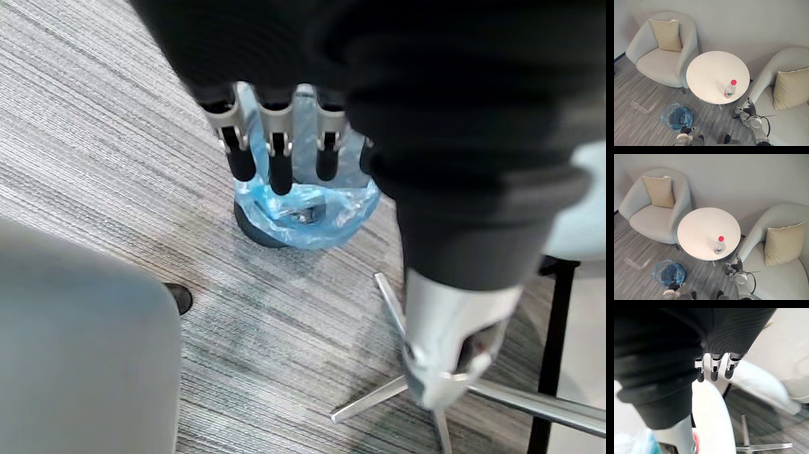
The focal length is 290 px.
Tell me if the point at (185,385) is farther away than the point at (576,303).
No
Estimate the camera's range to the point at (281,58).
Approximately 56 millimeters
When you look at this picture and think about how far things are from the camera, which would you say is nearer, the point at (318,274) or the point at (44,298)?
The point at (44,298)
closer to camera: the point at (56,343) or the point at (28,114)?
The point at (56,343)
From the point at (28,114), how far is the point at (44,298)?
Approximately 565 millimeters
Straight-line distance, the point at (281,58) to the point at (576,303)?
Approximately 1038 millimeters
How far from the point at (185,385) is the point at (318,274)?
Approximately 318 millimeters
